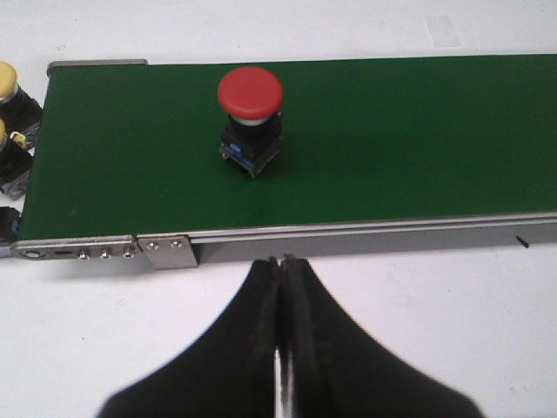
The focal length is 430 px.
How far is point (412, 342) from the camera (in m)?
0.33
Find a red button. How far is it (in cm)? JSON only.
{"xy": [250, 91], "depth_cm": 25.3}
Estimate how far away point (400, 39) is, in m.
0.47
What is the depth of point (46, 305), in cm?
33.0
